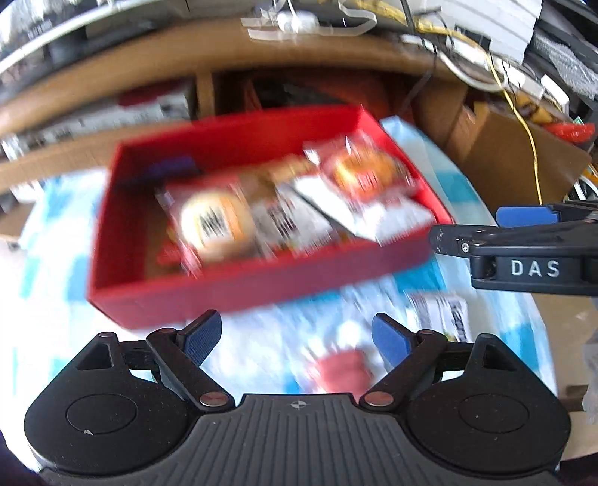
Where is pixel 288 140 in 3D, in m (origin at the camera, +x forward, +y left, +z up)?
(0.300, 0.012, 0.127)

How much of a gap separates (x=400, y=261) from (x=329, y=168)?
0.102 m

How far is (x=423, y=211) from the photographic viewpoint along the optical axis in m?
0.213

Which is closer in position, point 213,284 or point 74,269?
point 213,284

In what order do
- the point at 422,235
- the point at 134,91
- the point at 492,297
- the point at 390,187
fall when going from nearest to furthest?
the point at 422,235, the point at 390,187, the point at 492,297, the point at 134,91

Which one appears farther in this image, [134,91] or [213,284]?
[134,91]

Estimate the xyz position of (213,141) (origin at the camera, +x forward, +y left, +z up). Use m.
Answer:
(0.272, 0.090, 0.117)

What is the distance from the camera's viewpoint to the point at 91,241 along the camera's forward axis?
24.0cm

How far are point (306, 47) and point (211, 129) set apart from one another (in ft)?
0.482

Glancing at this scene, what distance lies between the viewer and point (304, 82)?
35.0 cm

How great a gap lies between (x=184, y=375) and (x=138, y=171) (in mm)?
272

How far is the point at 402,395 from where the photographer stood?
0.199ft

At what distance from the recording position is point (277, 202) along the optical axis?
262mm

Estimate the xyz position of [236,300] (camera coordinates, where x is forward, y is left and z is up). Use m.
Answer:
(0.193, 0.045, -0.034)

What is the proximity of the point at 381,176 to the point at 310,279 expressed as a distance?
0.102m

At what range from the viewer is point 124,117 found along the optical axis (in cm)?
29.3

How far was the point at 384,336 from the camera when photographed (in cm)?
11.5

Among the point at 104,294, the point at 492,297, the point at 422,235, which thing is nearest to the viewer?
the point at 104,294

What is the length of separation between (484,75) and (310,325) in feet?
1.636

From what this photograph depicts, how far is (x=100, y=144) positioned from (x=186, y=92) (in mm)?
133

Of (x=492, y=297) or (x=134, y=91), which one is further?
(x=134, y=91)

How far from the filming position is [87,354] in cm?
6.8

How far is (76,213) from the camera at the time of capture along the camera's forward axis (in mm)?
260
